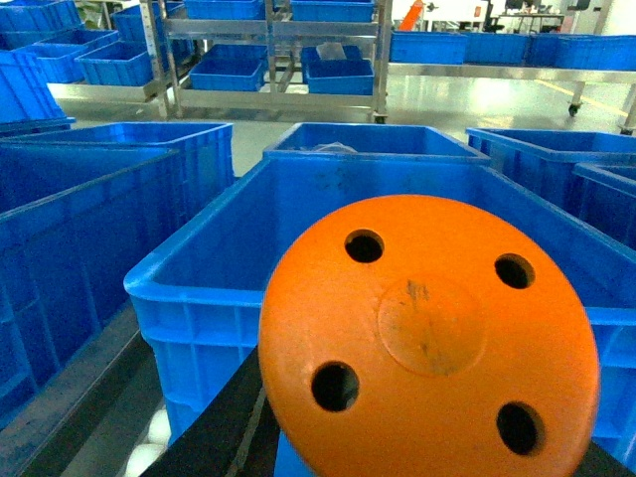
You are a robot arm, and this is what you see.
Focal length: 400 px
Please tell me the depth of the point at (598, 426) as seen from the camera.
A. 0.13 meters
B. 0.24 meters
B
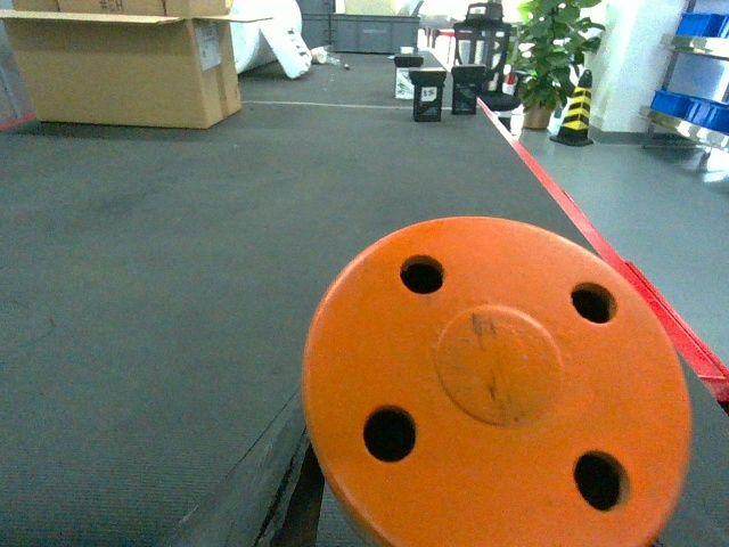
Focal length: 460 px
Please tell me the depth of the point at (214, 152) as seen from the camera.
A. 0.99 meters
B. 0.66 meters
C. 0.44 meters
A
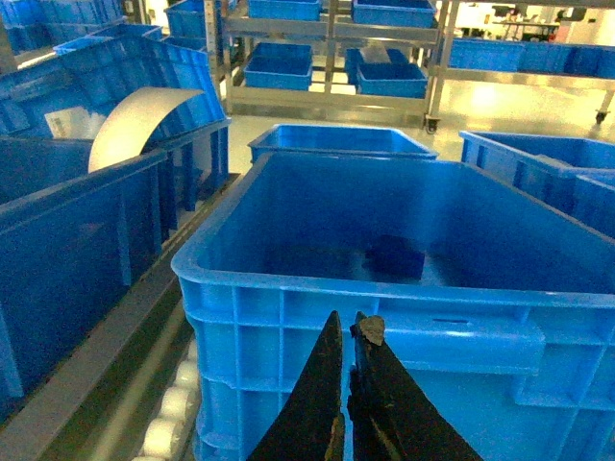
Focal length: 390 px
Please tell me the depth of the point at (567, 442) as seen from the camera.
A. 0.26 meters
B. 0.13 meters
A
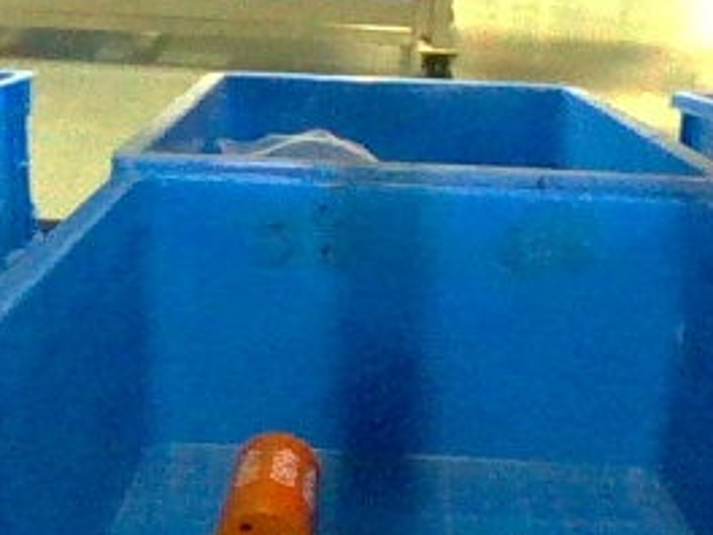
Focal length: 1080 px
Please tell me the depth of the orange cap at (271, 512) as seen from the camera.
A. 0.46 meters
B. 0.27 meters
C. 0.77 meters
A
